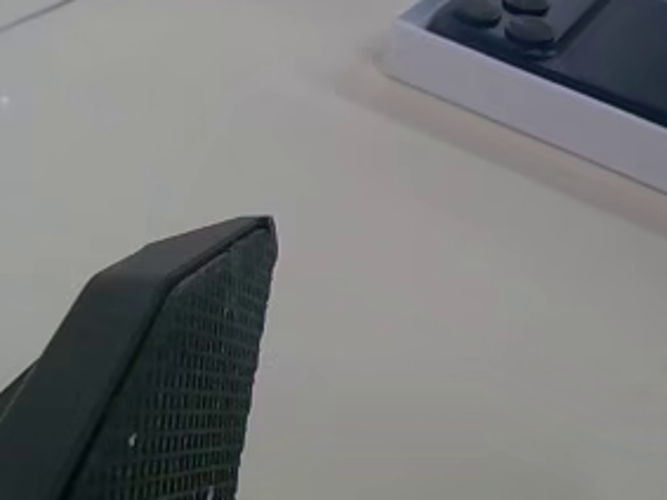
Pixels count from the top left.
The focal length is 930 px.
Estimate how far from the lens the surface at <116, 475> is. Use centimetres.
6.8 cm.
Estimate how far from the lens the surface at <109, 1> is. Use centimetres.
31.8 cm.
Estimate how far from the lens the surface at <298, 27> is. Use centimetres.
31.5 cm.
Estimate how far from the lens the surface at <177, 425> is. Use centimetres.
7.8 cm.
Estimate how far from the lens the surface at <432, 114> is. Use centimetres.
28.3 cm.
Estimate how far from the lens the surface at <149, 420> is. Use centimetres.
7.3 cm.
